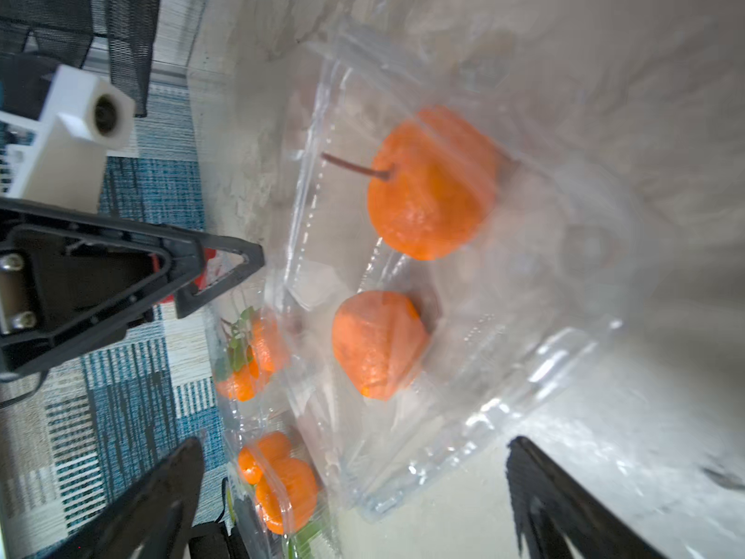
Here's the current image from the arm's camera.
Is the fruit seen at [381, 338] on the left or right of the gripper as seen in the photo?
right

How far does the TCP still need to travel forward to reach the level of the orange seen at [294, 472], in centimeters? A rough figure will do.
about 15 centimeters

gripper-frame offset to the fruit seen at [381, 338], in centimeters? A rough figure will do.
1 centimeter right, 3 centimeters down, 9 centimeters forward

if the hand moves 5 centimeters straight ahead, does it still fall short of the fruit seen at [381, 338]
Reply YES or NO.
YES

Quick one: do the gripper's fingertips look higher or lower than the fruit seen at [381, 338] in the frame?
lower

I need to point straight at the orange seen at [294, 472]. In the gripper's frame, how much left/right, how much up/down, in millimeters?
67 millimeters left, 231 millimeters down

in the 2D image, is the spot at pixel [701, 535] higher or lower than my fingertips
lower

